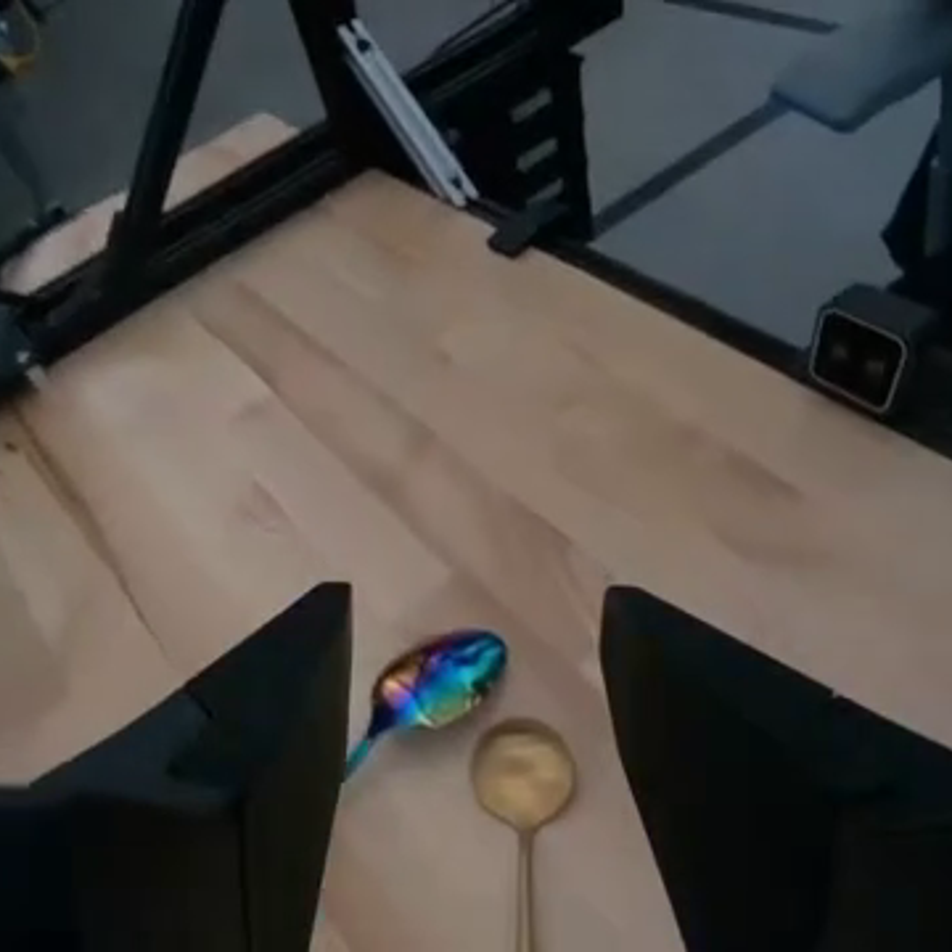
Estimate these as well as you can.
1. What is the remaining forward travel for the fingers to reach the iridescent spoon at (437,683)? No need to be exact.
Approx. 22 centimetres.
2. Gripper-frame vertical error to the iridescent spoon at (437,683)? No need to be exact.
Down: 15 centimetres.
